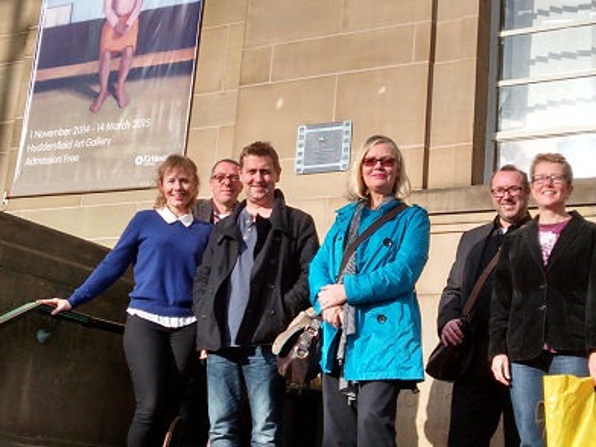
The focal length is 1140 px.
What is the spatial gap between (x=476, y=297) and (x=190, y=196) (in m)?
1.70

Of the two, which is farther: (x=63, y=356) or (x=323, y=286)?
(x=63, y=356)

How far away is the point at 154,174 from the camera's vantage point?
30.8 ft

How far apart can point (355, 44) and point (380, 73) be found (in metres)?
0.37

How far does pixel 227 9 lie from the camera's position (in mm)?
9545

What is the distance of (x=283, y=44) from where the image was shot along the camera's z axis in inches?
354

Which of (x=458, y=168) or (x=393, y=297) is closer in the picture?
(x=393, y=297)

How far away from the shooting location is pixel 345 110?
849 centimetres

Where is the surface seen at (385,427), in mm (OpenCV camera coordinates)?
(391, 915, 5105)

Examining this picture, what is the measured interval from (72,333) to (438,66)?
10.9 ft

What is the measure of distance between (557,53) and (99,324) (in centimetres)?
385

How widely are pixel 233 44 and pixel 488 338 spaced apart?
4411 millimetres

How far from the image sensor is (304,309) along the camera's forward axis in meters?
5.92

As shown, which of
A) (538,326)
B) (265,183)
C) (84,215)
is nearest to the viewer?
(538,326)

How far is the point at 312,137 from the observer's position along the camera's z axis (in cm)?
856

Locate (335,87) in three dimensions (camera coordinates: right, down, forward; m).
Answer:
(0.28, -1.03, 8.60)

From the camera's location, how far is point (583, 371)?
496cm

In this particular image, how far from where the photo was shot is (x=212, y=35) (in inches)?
376

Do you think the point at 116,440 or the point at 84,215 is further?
the point at 84,215

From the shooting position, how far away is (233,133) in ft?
29.8

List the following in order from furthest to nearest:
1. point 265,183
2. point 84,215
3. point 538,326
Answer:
point 84,215
point 265,183
point 538,326

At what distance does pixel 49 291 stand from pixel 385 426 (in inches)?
98.1

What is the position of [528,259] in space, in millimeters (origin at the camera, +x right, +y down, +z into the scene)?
(1053, 163, 5188)
